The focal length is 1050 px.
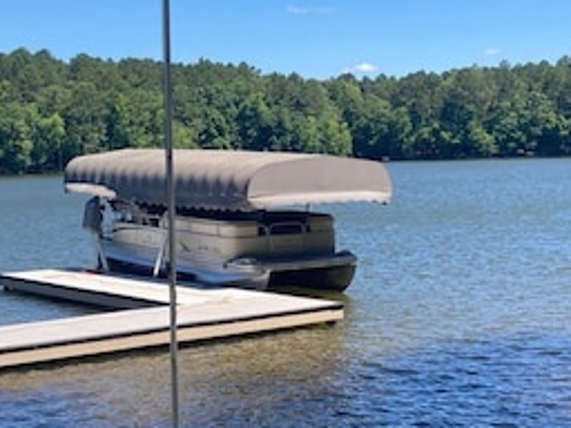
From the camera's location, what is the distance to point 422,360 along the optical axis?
16.9 m

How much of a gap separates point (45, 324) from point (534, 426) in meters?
9.32

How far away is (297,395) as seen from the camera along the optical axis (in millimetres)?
14537

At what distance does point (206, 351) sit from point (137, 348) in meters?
1.18

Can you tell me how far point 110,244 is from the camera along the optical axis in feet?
91.2

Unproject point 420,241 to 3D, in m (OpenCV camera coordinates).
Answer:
(4.82, 1.03, 37.77)

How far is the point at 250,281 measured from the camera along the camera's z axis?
23309 mm

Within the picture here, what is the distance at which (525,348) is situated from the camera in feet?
57.7

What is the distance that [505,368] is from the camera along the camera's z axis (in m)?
16.0

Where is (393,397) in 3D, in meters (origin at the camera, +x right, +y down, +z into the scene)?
(1.47, 2.51, 14.22)

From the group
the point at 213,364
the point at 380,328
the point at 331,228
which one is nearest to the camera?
the point at 213,364

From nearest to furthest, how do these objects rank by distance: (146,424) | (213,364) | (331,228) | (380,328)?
1. (146,424)
2. (213,364)
3. (380,328)
4. (331,228)

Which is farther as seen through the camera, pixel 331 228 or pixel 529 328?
pixel 331 228

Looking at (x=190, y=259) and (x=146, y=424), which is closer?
(x=146, y=424)

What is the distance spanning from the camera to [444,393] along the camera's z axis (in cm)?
1442

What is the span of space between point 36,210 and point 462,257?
114ft

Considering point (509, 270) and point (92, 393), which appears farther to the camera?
point (509, 270)

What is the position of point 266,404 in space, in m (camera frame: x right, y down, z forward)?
(-0.26, 2.57, 14.01)

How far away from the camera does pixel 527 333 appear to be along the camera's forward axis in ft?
62.6

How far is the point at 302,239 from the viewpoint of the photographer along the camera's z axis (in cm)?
2433

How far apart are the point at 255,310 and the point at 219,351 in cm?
178

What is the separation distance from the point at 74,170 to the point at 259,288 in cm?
824

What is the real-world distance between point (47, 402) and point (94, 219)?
13.3 m
